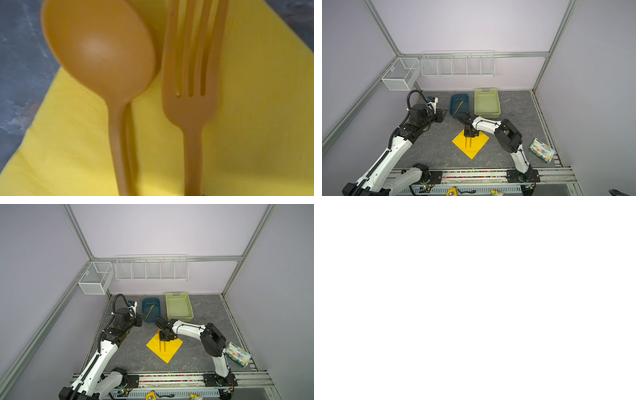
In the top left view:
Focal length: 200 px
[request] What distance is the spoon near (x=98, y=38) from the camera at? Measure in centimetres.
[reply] Approximately 7.6 centimetres.
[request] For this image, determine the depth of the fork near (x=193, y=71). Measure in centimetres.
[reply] Approximately 7.5 centimetres.
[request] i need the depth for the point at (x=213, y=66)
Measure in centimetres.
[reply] Approximately 7.2 centimetres.
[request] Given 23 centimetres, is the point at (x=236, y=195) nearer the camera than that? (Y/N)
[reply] Y.
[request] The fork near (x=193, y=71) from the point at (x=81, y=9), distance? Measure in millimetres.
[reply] Approximately 43 millimetres.
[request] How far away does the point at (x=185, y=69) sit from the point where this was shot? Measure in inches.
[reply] Approximately 3.0 inches.
